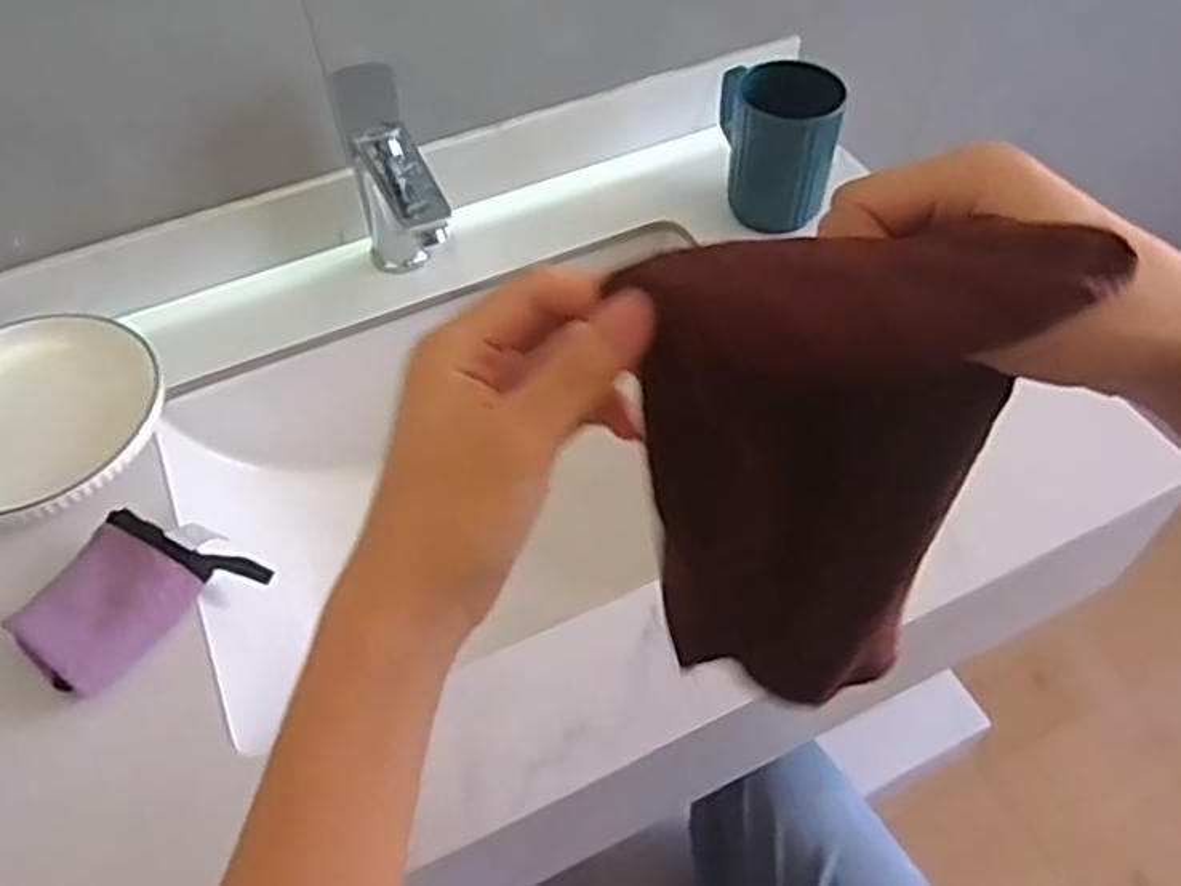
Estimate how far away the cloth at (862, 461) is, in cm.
33.6
